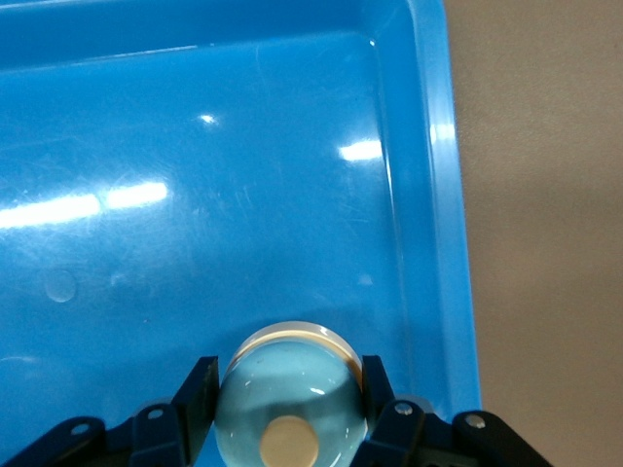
Comparing the blue bell @ (292, 395) with the spot at (389, 297), the object at greater depth is the spot at (389, 297).
